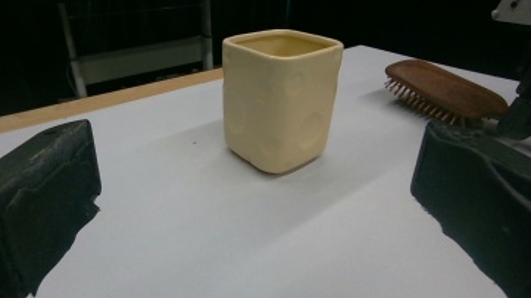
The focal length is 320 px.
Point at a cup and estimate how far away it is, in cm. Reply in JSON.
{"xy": [281, 100], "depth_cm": 24.5}
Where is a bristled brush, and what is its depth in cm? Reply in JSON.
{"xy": [447, 91], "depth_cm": 38.2}
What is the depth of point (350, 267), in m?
0.207
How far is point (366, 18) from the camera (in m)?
1.000
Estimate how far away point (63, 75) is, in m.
1.586
